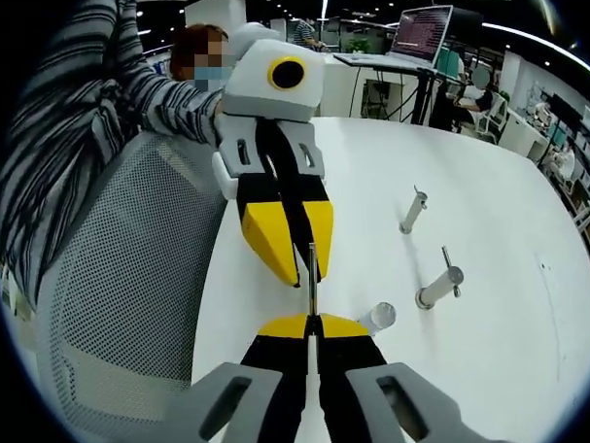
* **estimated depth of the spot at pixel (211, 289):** 21 cm.
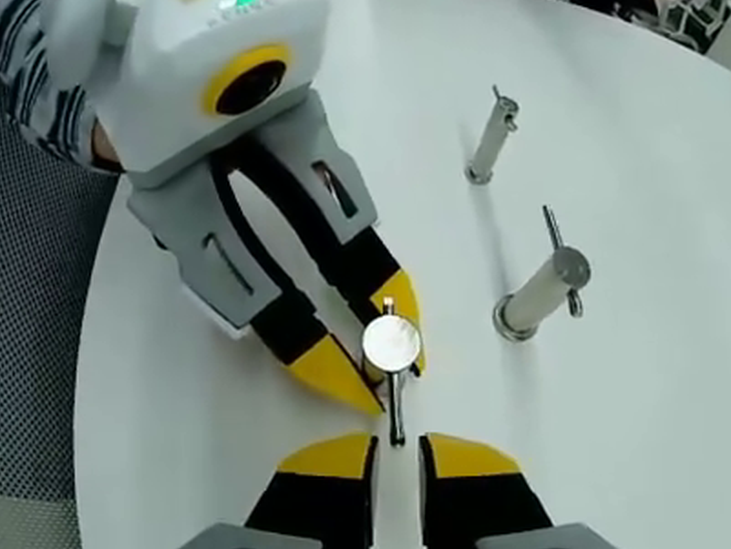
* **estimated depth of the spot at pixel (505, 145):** 26 cm.
